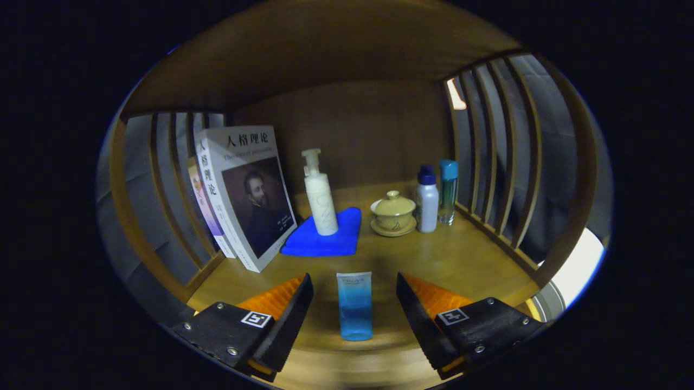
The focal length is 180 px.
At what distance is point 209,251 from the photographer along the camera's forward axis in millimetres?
251

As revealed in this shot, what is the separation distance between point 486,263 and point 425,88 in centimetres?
42.6

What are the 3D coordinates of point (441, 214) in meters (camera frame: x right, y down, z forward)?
(0.182, 0.030, 0.329)

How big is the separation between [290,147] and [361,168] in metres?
0.171

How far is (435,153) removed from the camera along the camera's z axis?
36.9cm

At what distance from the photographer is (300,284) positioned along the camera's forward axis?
0.121 meters

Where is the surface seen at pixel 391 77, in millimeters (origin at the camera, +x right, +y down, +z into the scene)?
(87, -312, 288)

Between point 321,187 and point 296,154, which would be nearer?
point 321,187

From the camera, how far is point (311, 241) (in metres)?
0.300

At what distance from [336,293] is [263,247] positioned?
153 mm

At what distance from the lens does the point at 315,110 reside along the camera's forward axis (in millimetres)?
339

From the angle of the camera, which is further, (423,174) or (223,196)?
(423,174)

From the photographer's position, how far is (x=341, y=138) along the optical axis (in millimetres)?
366

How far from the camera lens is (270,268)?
0.259 metres

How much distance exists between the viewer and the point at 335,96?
325mm

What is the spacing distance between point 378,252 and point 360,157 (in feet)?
0.766

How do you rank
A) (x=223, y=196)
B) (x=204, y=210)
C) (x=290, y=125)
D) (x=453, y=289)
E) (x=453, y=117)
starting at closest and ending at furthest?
(x=453, y=289)
(x=223, y=196)
(x=204, y=210)
(x=453, y=117)
(x=290, y=125)
